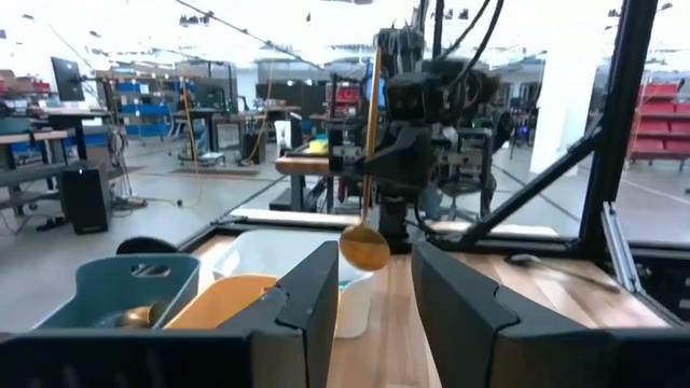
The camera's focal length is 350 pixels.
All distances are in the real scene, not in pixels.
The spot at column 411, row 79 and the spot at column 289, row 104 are 5.04 meters apart.
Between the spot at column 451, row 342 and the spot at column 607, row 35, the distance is 4.94 meters.
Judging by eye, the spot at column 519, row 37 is 4.26 meters from the camera.
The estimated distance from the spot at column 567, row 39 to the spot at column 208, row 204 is 4.42 meters.
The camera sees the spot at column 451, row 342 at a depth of 0.08 meters.
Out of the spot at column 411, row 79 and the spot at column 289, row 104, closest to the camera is the spot at column 411, row 79.
